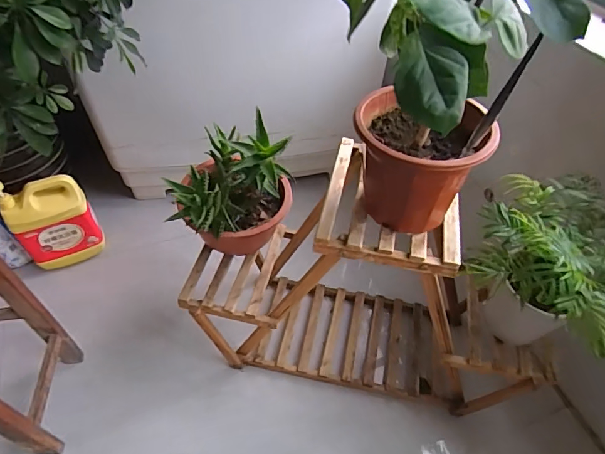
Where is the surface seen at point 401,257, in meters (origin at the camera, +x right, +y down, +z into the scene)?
(0.146, 0.045, 0.601)

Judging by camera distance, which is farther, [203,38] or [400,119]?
[203,38]

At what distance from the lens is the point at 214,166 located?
88.4 cm

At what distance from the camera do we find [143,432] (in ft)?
3.072

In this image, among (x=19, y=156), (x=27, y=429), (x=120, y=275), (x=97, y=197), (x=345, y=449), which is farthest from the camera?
(x=97, y=197)

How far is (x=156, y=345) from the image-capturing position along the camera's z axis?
104.4 cm

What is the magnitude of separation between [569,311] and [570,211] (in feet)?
0.659

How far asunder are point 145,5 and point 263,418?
0.997 m

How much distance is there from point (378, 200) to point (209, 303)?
42.4 centimetres

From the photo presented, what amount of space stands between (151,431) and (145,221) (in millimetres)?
631

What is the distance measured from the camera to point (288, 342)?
3.310ft

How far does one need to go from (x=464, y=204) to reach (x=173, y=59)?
863 millimetres

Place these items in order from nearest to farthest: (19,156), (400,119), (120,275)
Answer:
(400,119) → (19,156) → (120,275)

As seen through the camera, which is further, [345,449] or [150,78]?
[150,78]

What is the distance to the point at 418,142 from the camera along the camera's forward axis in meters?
0.573

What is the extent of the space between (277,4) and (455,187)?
698mm

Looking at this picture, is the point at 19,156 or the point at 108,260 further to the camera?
the point at 108,260

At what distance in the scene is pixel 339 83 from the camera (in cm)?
113.5

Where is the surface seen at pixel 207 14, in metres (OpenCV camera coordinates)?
(-0.230, -0.514, 0.983)

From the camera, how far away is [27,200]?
3.306 ft

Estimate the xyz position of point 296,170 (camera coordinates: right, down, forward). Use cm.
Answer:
(-2.1, -19.4, 139.1)

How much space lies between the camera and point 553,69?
0.914m

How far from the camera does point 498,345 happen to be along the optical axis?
0.815m
